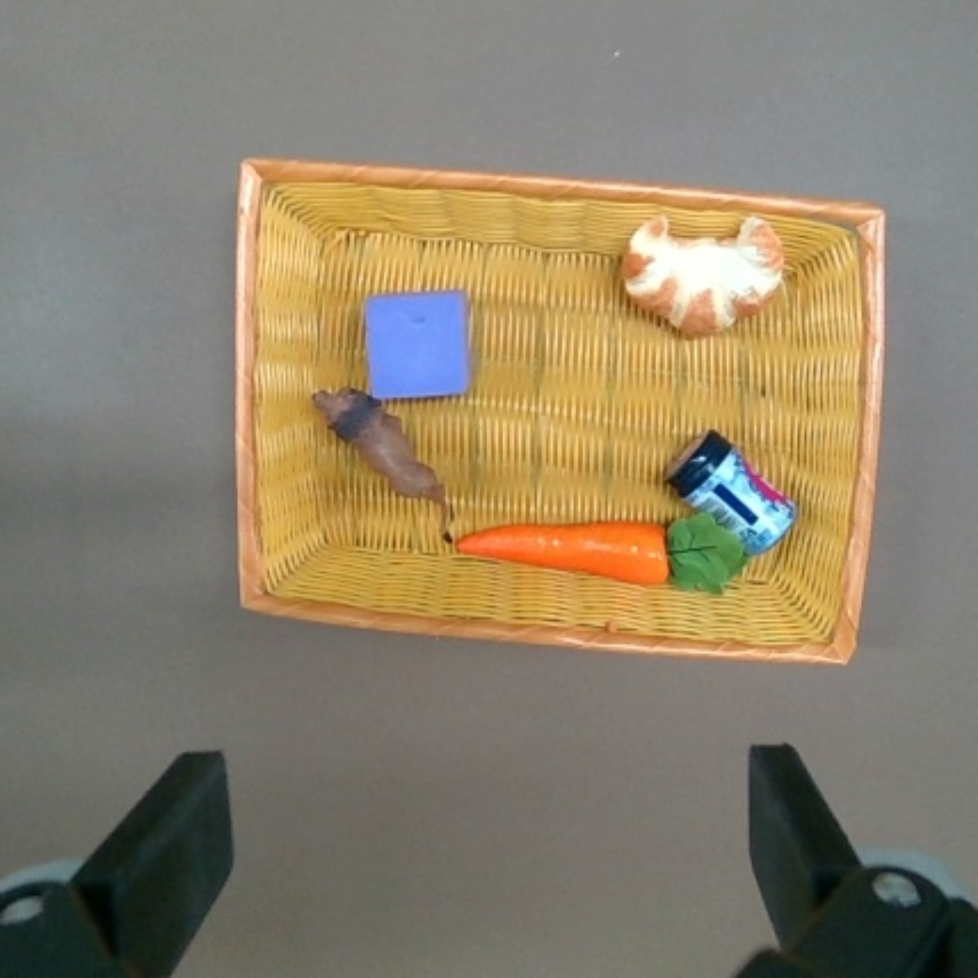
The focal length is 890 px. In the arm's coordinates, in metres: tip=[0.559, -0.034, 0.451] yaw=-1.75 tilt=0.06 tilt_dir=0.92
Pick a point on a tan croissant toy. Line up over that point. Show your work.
Tan croissant toy: at (700, 284)
Going straight down, the gripper lands at: (567, 467)
Offset right in the picture ≈ 0.084 m
Offset up in the picture ≈ 0.119 m
Picture right, in the arm's axes = (cos(yaw), sin(yaw)) = (cos(-1.75), sin(-1.75)) = (-0.178, -0.984)
Picture up, in the arm's axes = (-sin(yaw), cos(yaw)) = (0.984, -0.178)
Move = offset right × picture right + offset up × picture up = 0.084 × (-0.178, -0.984) + 0.119 × (0.984, -0.178) = (0.102, -0.104) m
Target = tip + move = (0.559, -0.034) + (0.102, -0.104) = (0.661, -0.138) m
Length of the move = √(0.102² + (-0.104)²) = 0.146 m
Lined up before moving (within 0.02 m)? 0.146 ≥ 0.02, so no
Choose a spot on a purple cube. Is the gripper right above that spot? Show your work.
Purple cube: at (417, 332)
Going straight down, the gripper lands at: (567, 467)
Offset right in the picture ≈ -0.089 m
Offset up in the picture ≈ 0.092 m
Picture right, in the arm's axes = (cos(yaw), sin(yaw)) = (cos(-1.75), sin(-1.75)) = (-0.178, -0.984)
Picture up, in the arm's axes = (-sin(yaw), cos(yaw)) = (0.984, -0.178)
Move = offset right × picture right + offset up × picture up = -0.089 × (-0.178, -0.984) + 0.092 × (0.984, -0.178) = (0.106, 0.071) m
Target = tip + move = (0.559, -0.034) + (0.106, 0.071) = (0.665, 0.037) m
Length of the move = √(0.106² + 0.071²) = 0.128 m
Lined up (within 0.02 m)? 0.128 ≥ 0.02, so no
